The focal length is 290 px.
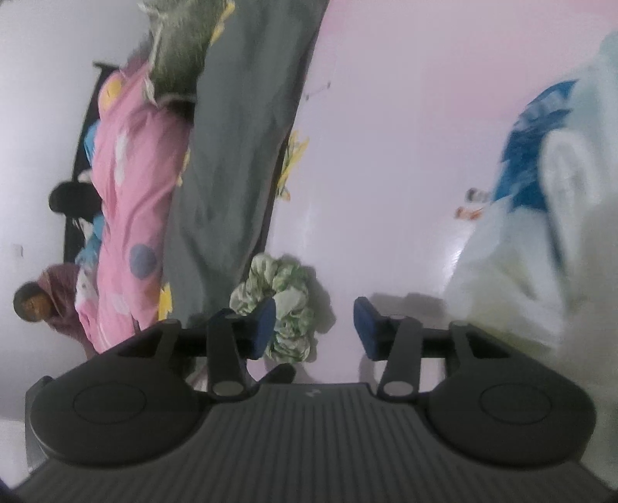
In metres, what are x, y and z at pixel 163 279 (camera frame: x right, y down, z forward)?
(-0.227, 0.055, 0.386)

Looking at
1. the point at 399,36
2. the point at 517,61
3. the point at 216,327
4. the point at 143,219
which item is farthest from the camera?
the point at 143,219

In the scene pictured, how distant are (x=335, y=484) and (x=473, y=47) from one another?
23.2 cm

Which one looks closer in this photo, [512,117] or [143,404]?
[143,404]

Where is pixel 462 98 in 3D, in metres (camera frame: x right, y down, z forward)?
(0.095, -0.094, 0.152)

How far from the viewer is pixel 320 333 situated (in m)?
0.222

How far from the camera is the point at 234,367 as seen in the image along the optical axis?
6.4cm

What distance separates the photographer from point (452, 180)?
15.7 cm

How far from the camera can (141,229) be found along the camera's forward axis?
15.17 inches

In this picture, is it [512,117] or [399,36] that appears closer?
[512,117]

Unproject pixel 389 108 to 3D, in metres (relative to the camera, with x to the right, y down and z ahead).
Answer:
(0.055, -0.099, 0.192)

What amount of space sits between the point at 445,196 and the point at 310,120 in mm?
145

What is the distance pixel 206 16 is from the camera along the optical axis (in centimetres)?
39.5

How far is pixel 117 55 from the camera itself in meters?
1.542

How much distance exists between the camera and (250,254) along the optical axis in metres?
0.267

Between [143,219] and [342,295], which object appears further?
[143,219]

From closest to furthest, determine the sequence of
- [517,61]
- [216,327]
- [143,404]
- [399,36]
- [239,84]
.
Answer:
[143,404] → [216,327] → [517,61] → [399,36] → [239,84]

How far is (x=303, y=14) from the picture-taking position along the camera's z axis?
0.227m

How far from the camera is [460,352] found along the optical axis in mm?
68

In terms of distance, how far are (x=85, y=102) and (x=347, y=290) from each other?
2.438 m

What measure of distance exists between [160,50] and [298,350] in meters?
0.545

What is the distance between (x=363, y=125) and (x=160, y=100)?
34.9 centimetres

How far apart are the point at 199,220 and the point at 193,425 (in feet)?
0.852
